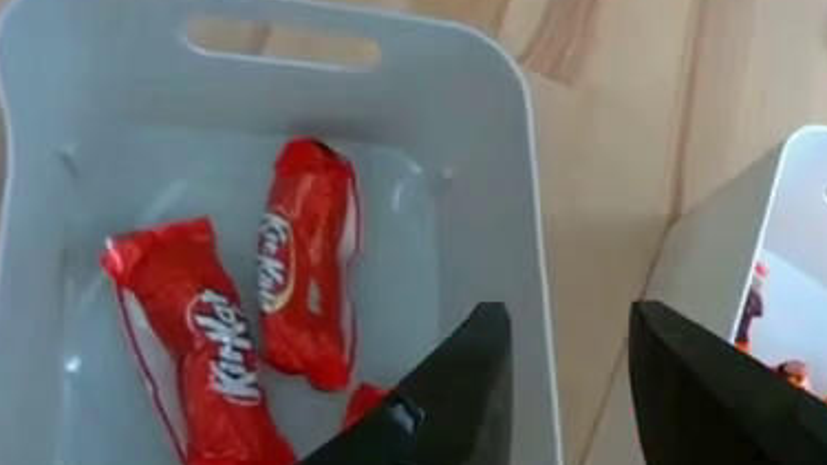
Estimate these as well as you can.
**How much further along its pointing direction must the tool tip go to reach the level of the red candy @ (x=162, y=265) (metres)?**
Still 0.105 m.

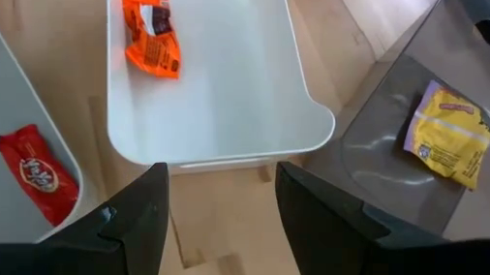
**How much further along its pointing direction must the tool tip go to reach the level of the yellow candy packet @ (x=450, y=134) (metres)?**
Still 0.152 m.

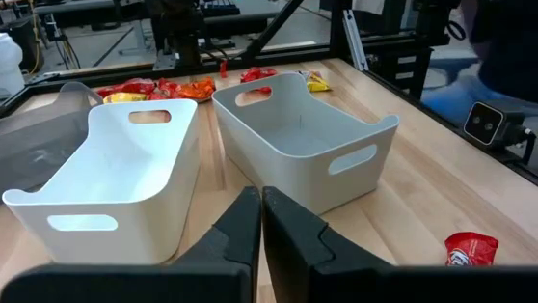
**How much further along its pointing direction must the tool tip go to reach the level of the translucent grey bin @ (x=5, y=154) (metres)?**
Still 0.233 m.

